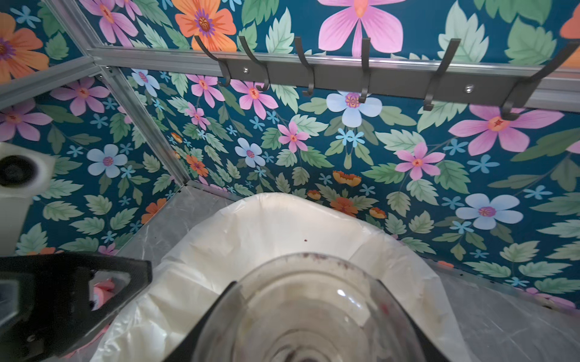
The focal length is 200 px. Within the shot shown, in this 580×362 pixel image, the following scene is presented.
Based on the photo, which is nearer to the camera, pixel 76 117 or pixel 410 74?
pixel 410 74

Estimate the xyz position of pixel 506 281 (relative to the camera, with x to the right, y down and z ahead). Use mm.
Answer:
(443, 210, 434)

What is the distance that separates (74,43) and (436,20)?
662 mm

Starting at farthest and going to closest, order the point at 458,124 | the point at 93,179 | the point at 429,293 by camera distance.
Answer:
the point at 93,179 → the point at 458,124 → the point at 429,293

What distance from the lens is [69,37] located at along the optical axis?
41.6 centimetres

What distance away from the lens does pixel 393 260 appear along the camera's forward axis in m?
0.20

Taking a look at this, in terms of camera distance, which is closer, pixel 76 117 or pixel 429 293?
pixel 429 293

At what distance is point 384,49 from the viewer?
25.7 centimetres

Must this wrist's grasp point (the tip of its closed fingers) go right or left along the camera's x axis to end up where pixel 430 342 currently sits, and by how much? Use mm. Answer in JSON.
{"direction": "right", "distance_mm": 39}

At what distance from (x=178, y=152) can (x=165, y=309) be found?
54.6cm

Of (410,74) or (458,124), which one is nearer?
(410,74)

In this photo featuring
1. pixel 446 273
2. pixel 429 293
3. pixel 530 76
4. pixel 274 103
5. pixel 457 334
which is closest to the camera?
pixel 457 334

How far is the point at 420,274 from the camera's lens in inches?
7.22

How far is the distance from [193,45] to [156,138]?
0.39m

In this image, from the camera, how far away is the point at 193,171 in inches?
27.13

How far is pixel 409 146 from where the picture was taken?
0.33 m

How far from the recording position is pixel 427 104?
0.23 metres

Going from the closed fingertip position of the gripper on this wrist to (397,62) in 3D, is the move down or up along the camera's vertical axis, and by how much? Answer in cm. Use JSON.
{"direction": "up", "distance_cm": 17.8}

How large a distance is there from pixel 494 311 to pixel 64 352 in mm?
630

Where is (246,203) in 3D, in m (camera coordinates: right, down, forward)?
(-0.066, 0.032, 0.254)

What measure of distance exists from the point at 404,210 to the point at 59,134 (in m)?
0.78

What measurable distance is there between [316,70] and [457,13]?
157mm

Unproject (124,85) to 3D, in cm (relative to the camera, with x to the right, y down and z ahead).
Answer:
(-44.7, -21.8, 51.7)

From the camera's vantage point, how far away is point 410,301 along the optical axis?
0.592ft

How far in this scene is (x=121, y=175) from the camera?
0.59 meters

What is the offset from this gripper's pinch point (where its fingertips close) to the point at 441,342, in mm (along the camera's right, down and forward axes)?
(105, 66, 56)

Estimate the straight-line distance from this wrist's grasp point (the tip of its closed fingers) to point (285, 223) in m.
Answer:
0.16
